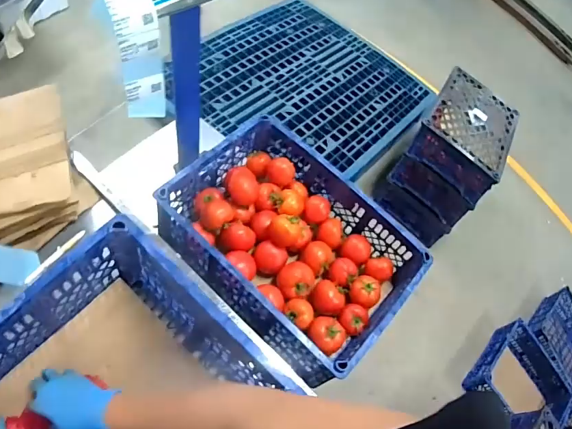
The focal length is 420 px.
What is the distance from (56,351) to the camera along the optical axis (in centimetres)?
52.6

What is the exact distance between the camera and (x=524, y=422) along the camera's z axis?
3.524 feet

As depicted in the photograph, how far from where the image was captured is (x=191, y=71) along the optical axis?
0.749m

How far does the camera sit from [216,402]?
34.8cm

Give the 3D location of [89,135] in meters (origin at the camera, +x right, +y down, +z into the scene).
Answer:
(-0.881, -0.382, 1.759)

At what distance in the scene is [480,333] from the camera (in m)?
1.685

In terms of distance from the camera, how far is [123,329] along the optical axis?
578mm

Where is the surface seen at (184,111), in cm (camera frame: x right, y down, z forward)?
(-19.6, -20.9, 81.2)

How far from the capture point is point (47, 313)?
1.624 feet

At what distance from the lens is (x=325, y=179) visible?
0.940m

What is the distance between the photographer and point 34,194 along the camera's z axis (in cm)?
58.1
